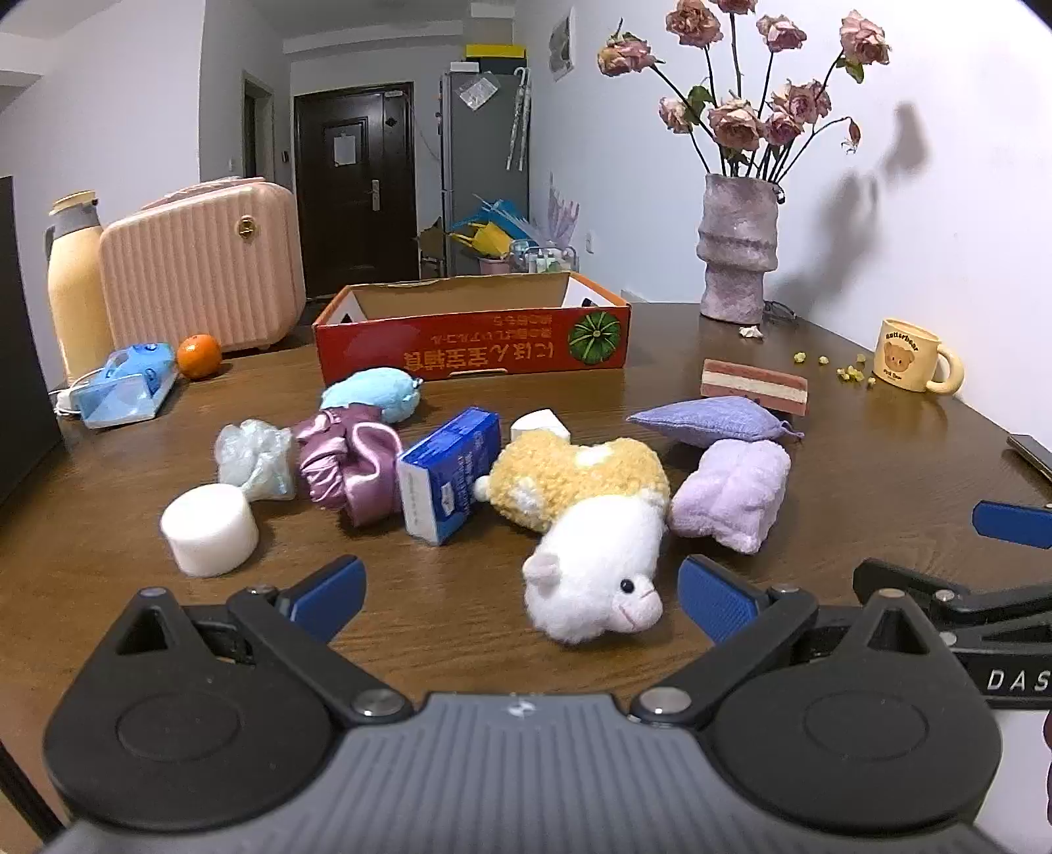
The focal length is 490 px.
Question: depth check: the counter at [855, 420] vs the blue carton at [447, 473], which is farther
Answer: The counter is deeper.

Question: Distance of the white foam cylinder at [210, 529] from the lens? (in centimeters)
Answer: Somewhere near 23.7 centimeters.

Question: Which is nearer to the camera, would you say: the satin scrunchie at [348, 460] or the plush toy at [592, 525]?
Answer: The plush toy is in front.

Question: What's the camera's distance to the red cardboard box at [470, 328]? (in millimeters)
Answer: Approximately 478 millimeters.

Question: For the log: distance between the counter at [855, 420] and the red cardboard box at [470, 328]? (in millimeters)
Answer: 409 millimeters

